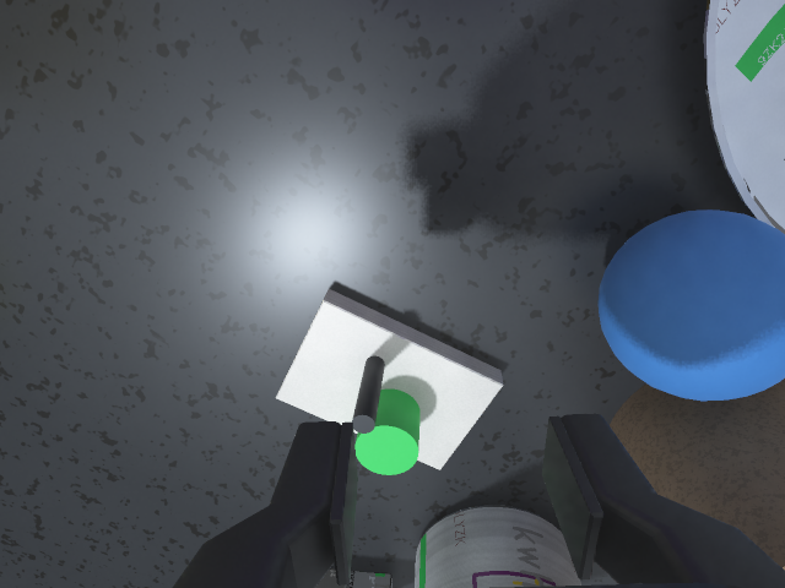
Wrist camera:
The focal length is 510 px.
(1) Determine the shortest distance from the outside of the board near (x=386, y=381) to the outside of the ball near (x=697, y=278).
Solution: 4.3 centimeters.
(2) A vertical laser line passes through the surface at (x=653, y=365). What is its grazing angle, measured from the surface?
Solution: 40°.
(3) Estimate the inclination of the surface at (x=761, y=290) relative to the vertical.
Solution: 54°.
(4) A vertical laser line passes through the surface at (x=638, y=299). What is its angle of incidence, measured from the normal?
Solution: 64°.
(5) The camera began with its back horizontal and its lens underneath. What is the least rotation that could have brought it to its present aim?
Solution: 26°.
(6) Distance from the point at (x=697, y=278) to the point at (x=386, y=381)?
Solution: 11.0 centimeters.
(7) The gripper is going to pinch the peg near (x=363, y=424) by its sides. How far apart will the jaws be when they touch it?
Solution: 0.7 centimeters.
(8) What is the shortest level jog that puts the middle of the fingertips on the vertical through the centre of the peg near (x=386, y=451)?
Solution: 5.4 centimeters.
